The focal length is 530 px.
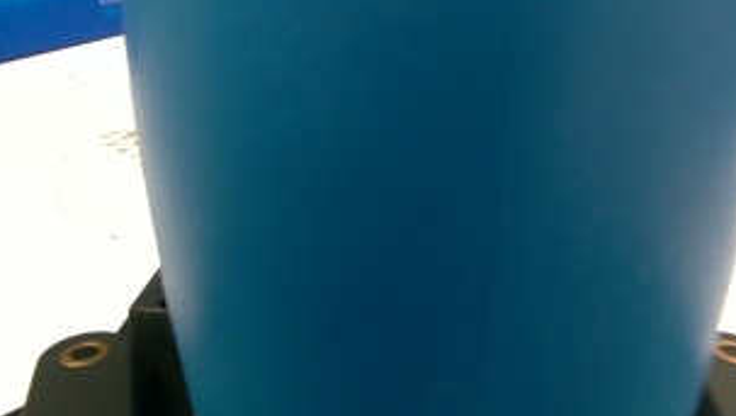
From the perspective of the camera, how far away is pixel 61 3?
39.7 cm

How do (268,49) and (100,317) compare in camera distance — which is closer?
(268,49)

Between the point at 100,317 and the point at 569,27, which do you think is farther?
the point at 100,317

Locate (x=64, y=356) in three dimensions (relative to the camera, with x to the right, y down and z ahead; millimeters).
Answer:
(-44, 21, 72)

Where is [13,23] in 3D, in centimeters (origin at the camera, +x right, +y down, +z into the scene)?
(-26.3, -13.7, 37.5)

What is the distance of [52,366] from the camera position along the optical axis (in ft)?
0.23

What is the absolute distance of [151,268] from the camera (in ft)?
0.56

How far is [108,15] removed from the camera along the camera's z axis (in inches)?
16.85

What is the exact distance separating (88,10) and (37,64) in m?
0.07

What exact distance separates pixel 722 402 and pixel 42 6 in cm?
46.8

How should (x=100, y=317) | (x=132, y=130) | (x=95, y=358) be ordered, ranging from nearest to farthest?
(x=95, y=358) < (x=100, y=317) < (x=132, y=130)

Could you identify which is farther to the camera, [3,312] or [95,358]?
[3,312]

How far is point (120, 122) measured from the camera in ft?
0.90

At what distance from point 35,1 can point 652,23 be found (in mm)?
459

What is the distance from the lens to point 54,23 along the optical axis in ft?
1.30

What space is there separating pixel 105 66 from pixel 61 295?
0.26 meters

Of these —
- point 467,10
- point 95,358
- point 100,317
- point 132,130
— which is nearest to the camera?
point 467,10

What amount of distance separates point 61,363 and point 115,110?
0.25 metres

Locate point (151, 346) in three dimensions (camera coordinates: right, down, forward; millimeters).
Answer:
(-33, 21, 79)

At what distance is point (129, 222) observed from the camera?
193 mm

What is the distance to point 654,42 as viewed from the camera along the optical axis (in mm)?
40

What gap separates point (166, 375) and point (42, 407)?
0.064 feet

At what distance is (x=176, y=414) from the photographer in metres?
0.08
